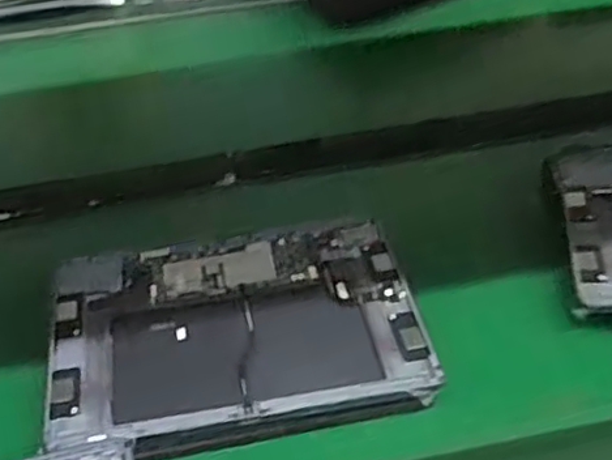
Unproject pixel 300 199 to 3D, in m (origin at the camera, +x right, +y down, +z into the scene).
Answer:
(-0.006, -0.032, 0.761)

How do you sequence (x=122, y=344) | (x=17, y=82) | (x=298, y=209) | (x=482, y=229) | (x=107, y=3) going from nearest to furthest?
(x=122, y=344) < (x=482, y=229) < (x=298, y=209) < (x=107, y=3) < (x=17, y=82)

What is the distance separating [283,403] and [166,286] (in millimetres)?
133

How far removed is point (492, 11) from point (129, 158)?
23.55 inches

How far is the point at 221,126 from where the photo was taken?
3.926 ft

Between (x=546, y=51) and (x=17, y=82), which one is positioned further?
(x=17, y=82)

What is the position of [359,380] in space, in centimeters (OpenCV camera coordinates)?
(3.3, 9.6, 50.6)

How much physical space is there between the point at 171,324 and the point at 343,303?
0.405 feet

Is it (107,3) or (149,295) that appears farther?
(107,3)

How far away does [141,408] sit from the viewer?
491 mm

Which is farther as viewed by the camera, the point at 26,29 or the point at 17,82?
the point at 17,82

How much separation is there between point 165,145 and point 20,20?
33.1 centimetres

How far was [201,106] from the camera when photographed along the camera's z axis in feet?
3.887

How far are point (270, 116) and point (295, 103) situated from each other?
0.047m

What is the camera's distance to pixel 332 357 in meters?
0.519

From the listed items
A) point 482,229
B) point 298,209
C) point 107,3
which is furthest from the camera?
point 107,3

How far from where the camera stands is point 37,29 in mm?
962

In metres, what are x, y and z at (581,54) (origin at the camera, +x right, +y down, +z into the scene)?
(0.348, -0.225, 0.974)

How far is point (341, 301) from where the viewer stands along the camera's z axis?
557mm

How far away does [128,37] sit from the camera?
1.092m

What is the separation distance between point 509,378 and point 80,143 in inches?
33.30

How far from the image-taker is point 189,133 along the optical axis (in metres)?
1.216

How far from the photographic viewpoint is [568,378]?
0.543 meters
